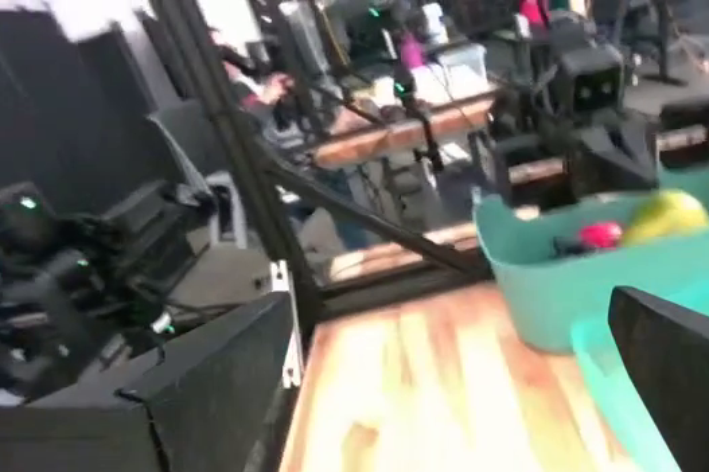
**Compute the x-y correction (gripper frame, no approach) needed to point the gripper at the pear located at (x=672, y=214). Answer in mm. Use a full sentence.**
To line the gripper up with the pear located at (x=672, y=214) in its own frame, it should move 222 mm to the right and 64 mm down.

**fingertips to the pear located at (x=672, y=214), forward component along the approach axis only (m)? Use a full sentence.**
In the pointing direction, the distance still to close between the jaws and the pear located at (x=672, y=214) is 0.287 m.

